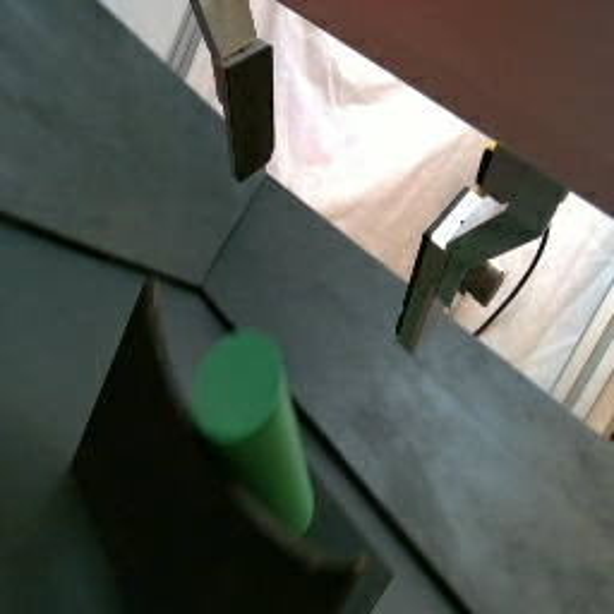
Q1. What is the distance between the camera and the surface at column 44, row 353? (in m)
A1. Somewhere near 0.214 meters.

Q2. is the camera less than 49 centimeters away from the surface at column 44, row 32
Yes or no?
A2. Yes

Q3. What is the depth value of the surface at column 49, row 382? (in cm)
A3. 19.9 centimeters or so.

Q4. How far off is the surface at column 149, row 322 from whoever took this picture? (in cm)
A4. Its depth is about 15.5 centimeters.

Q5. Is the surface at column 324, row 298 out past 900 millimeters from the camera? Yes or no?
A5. No

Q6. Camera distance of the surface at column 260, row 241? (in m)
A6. Somewhere near 0.511 meters.

